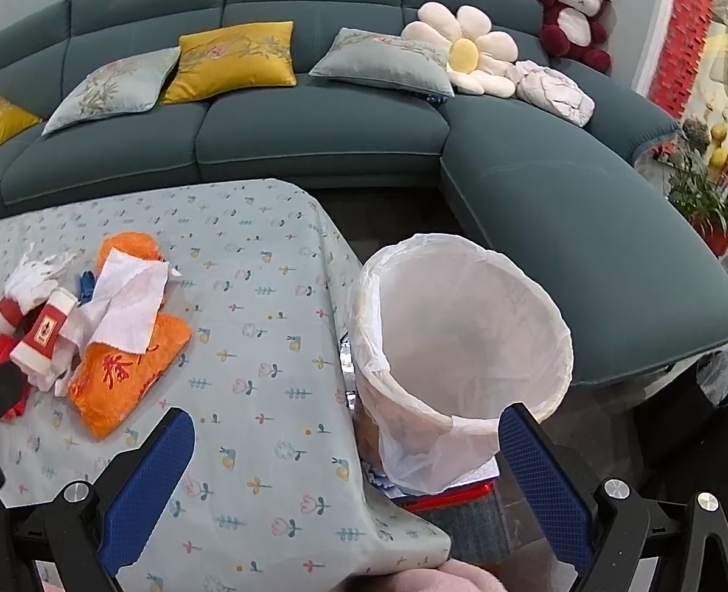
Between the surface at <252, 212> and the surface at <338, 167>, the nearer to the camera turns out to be the surface at <252, 212>.
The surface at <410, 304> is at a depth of 50 centimetres.
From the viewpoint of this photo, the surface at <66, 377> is 29 centimetres away.
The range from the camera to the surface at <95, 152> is 80 centimetres.
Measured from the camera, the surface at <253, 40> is 99 centimetres away.
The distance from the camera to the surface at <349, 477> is 29 centimetres.
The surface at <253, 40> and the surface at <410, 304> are 107 centimetres apart.
